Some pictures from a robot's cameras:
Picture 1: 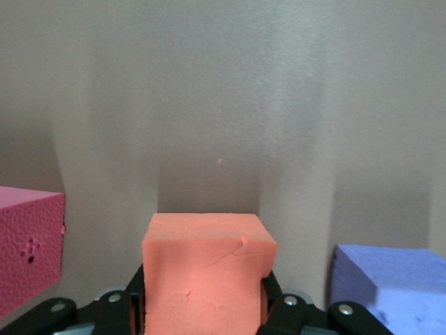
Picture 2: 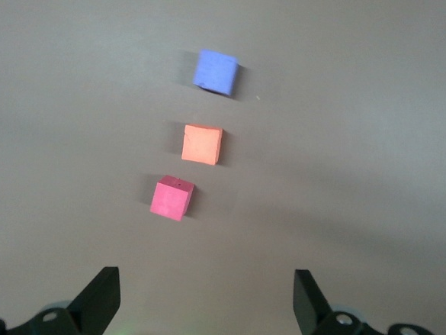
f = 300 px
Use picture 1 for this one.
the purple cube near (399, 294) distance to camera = 13.3 cm.
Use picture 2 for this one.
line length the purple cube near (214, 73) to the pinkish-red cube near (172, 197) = 23.0 cm.
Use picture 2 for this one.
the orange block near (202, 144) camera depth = 51.5 cm.
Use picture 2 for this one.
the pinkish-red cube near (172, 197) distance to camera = 53.7 cm.
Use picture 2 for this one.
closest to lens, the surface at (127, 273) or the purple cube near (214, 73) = The purple cube near (214, 73).
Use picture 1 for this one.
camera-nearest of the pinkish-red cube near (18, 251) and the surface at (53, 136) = The pinkish-red cube near (18, 251).
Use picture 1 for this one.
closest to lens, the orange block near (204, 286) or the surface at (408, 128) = The orange block near (204, 286).
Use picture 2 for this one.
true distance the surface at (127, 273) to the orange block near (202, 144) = 34.5 cm.
